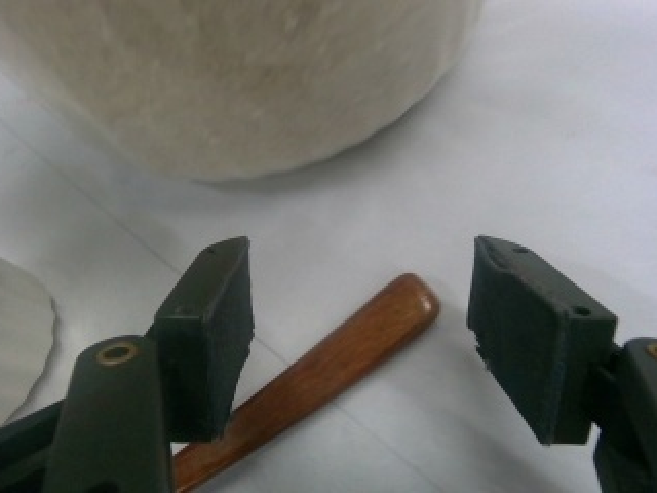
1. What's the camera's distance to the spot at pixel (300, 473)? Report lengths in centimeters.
11.5cm
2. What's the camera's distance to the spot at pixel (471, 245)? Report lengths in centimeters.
13.4cm
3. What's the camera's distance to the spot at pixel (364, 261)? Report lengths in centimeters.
13.9cm
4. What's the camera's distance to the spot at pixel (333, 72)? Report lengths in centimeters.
11.1cm
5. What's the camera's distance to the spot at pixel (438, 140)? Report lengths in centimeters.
15.5cm
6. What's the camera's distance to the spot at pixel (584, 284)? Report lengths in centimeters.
12.2cm
